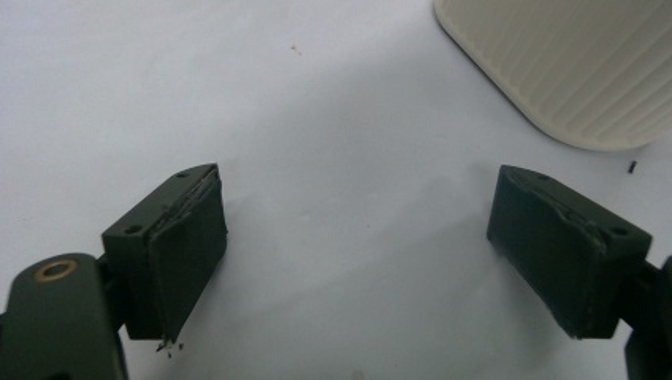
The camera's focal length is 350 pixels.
Input: 20 centimetres: is point 492,152 farther than that from the camera? Return a boolean.
Output: false
Input: Not the pixel distance, the real one: how far is point 5,205 from point 542,304 in centimetres? Round it. Answer in a sentence.
Output: The straight-line distance between point 5,205 and point 542,304 is 16 centimetres.
Input: Please tell me the depth of point 5,205 as seen from the camera. Report lengths in centimetres. Round it. Answer in a sentence.
Output: The distance from the camera to point 5,205 comes out to 11 centimetres.
Input: How far is it from point 645,86 over to point 370,94 in centimetres? Round it. Answer in a sentence.
Output: Measured point to point, point 645,86 and point 370,94 are 8 centimetres apart.
Input: What's the camera's distance to point 542,304 in centimetres? Round it. Answer in a sentence.
Output: The picture puts point 542,304 at a depth of 10 centimetres.
Input: Could you check which is nearer to the camera, point 370,94 or point 645,86? Answer in a sentence.
Output: In this photo, of point 370,94 and point 645,86, the one closer to the camera is point 645,86.
Input: Need to know the nearer one: point 517,35 or point 143,48. Answer in a sentence.
Output: In this photo, of point 517,35 and point 143,48, the one closer to the camera is point 517,35.
Input: Measure the straight-line distance from point 517,35 to point 143,48. Report lengths in centimetres. Round it. Answer in a sentence.
Output: As the crow flies, point 517,35 to point 143,48 is 14 centimetres.
